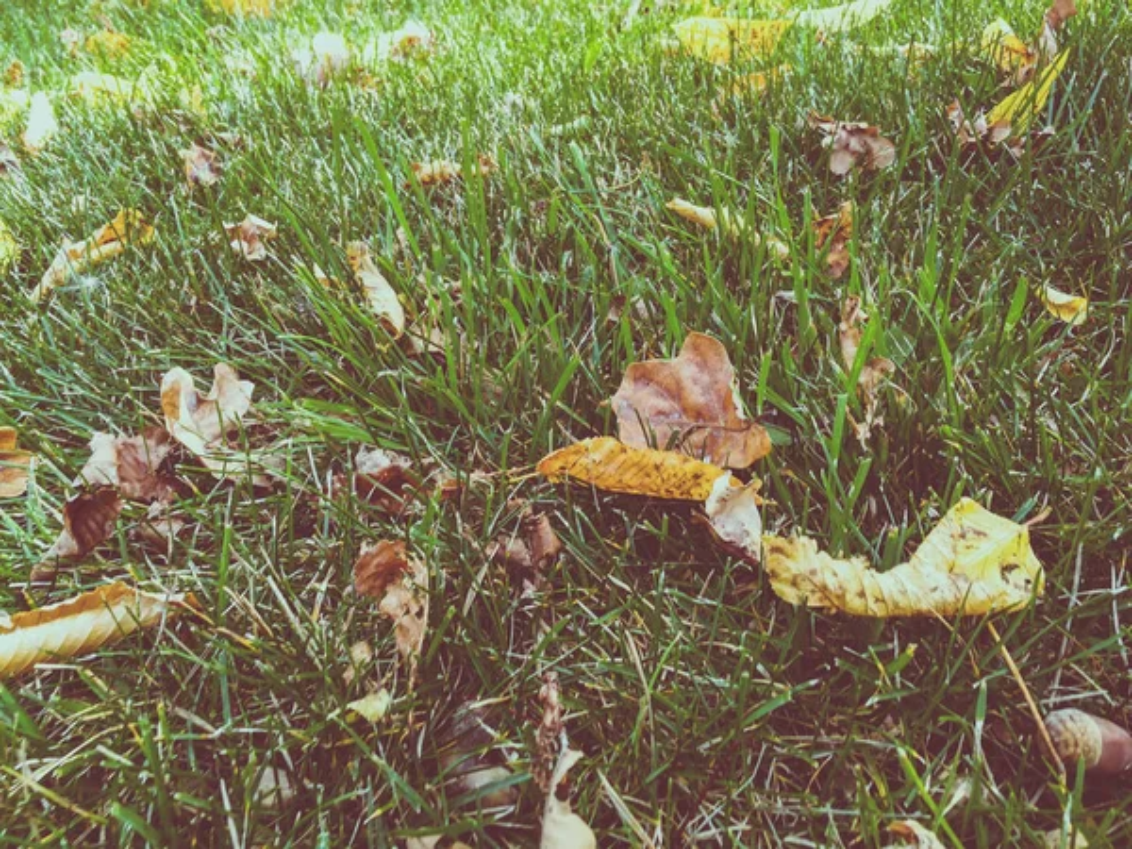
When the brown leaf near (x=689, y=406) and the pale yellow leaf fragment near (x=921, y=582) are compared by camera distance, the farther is the brown leaf.
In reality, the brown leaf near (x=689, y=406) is two inches wide.
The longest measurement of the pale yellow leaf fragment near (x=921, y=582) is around three inches.
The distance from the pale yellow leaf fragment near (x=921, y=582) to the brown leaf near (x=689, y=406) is four inches.
